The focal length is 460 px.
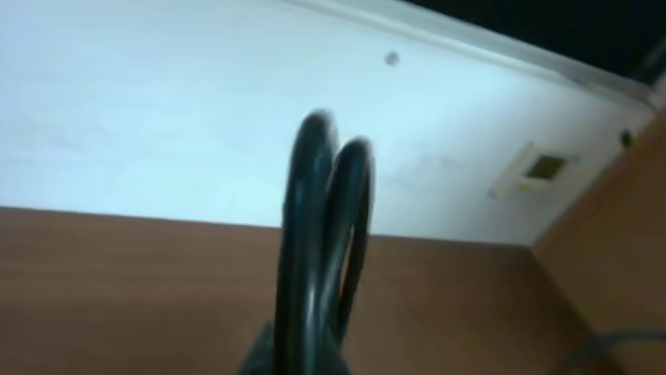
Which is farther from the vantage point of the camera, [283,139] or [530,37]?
[530,37]

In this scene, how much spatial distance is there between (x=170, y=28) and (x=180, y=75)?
5.7 cm

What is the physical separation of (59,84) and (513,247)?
927 millimetres

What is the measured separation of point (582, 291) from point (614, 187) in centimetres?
21.8

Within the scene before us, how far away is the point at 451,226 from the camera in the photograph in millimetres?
920

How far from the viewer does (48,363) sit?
1.526 ft

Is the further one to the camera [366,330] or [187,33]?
[366,330]

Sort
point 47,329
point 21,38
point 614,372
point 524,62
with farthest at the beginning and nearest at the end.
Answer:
point 614,372, point 524,62, point 47,329, point 21,38

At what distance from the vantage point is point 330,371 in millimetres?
71

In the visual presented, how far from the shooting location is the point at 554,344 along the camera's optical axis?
84.2cm

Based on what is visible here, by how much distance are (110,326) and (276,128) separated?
0.325m

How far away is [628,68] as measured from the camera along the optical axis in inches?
32.81

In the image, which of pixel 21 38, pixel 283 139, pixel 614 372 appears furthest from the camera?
pixel 614 372

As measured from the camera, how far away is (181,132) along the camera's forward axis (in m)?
0.586

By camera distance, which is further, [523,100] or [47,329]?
[523,100]

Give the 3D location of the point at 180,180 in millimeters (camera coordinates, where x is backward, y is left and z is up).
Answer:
(-639, 218, 10)

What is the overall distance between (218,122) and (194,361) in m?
0.300

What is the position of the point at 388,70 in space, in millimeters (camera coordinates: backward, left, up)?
(-619, -73, 157)

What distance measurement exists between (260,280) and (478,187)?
438 millimetres

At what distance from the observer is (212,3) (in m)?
0.486

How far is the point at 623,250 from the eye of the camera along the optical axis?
2.943 feet

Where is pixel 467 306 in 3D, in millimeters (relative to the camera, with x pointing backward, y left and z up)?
(-820, -234, -210)

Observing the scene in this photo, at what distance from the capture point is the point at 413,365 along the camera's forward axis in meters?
0.672
